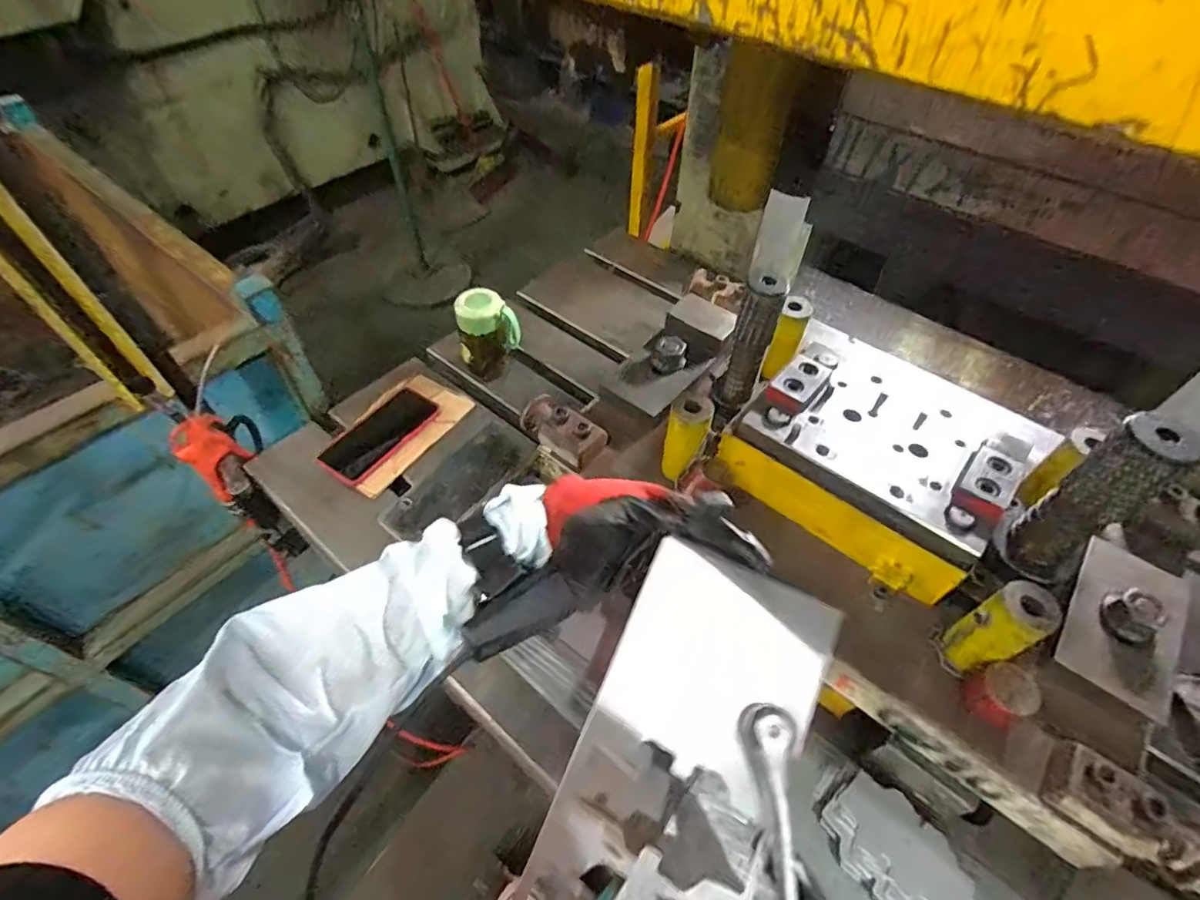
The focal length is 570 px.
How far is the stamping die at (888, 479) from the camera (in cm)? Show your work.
Edge pixels: (754, 394), (982, 552)
Actual size across the line of sight ~ 27.3 cm
Size in pixels = sqrt((982 - 754)**2 + (552 - 394)**2) = 277 px
Depth = focal length * actual size / size in pixels = 570 * 27.3 / 277 = 56.2 cm
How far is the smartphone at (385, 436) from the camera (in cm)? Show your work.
Edge pixels: (333, 471), (420, 394)
Actual size across the line of sight ~ 15.9 cm
Size in pixels = sqrt((420 - 333)**2 + (471 - 394)**2) = 116 px
Depth = focal length * actual size / size in pixels = 570 * 15.9 / 116 = 78.1 cm
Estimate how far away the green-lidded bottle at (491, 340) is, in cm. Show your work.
Edge pixels: (474, 287), (491, 381)
Actual size across the line of sight ~ 13.8 cm
Size in pixels = sqrt((491 - 474)**2 + (381 - 287)**2) = 96 px
Depth = focal length * actual size / size in pixels = 570 * 13.8 / 96 = 81.9 cm
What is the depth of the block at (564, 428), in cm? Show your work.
Edge pixels: (528, 402), (596, 456)
Actual size across the line of sight ~ 9.3 cm
Size in pixels = sqrt((596 - 528)**2 + (456 - 402)**2) = 87 px
Depth = focal length * actual size / size in pixels = 570 * 9.3 / 87 = 60.9 cm
